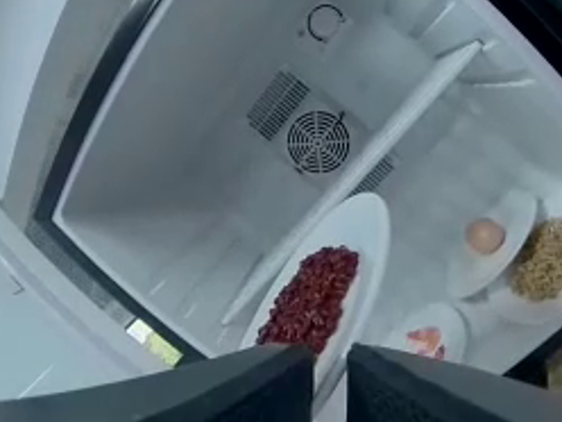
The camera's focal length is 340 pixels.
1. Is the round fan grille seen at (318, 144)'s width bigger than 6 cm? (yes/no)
Yes.
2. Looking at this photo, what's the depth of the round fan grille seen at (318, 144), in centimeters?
It's 43.7 cm away.
